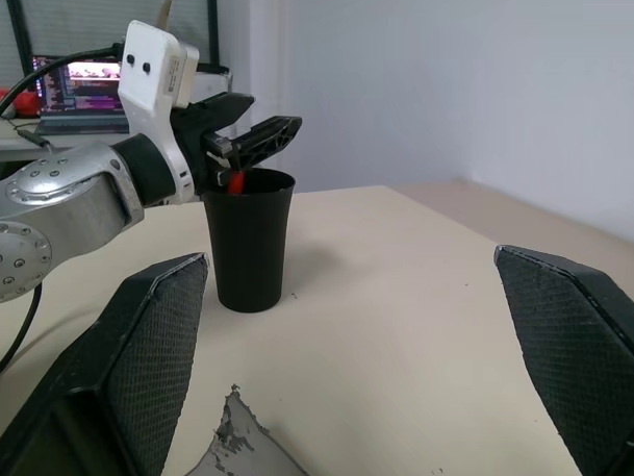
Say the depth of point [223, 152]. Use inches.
around 10.7 in
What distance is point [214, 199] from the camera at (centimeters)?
around 29.7 cm
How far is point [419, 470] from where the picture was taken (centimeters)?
around 22.3 cm
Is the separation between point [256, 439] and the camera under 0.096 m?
no
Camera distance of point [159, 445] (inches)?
around 2.8 in
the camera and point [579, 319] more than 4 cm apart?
yes
